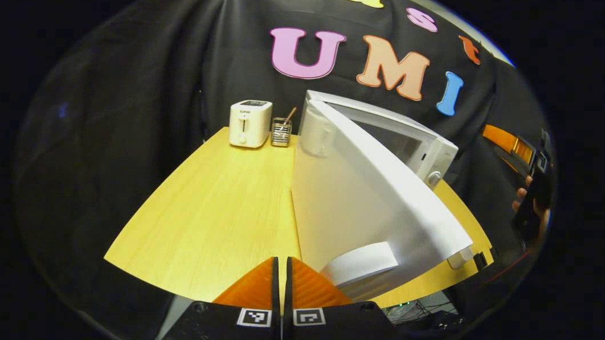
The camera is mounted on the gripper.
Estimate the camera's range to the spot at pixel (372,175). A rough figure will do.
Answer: 12 centimetres
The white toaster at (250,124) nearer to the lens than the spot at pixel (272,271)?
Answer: no
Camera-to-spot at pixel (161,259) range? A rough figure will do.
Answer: 20 centimetres
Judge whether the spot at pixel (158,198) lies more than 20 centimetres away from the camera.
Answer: yes
